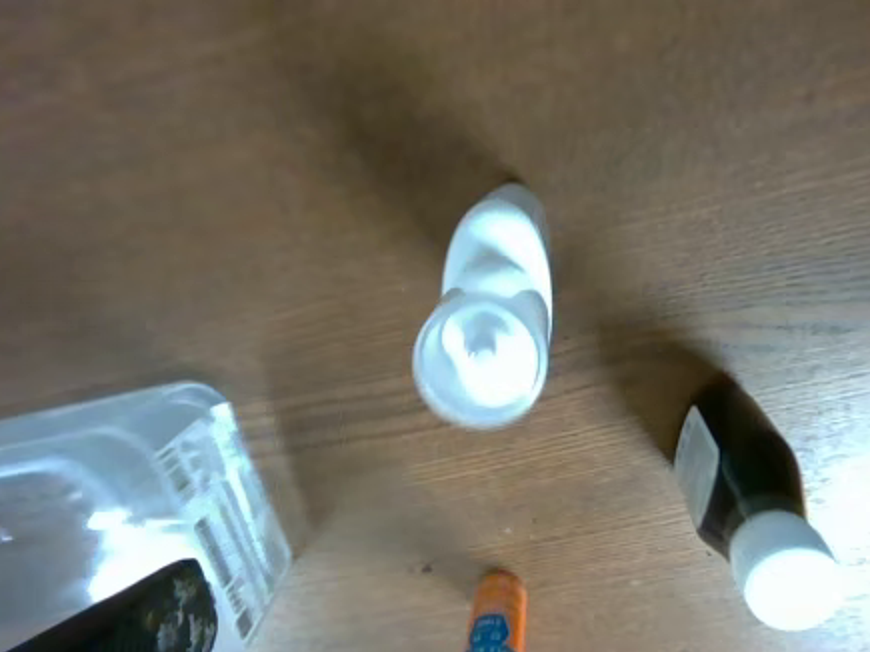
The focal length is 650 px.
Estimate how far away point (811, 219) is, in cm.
27.0
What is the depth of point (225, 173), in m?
0.274
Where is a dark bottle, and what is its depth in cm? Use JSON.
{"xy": [737, 469], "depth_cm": 23.1}
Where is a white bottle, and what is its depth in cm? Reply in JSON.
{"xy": [487, 329], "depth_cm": 14.5}
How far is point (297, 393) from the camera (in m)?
0.304
